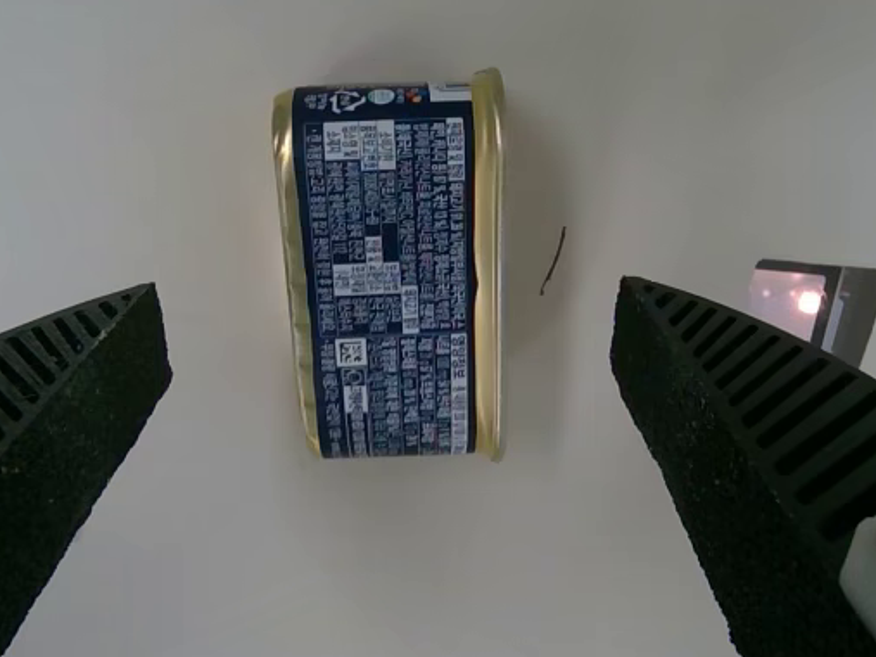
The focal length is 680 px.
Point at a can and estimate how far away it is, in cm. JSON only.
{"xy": [389, 170], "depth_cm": 14.8}
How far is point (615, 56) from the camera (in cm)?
19.8
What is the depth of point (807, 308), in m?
0.232
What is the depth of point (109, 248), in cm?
19.7
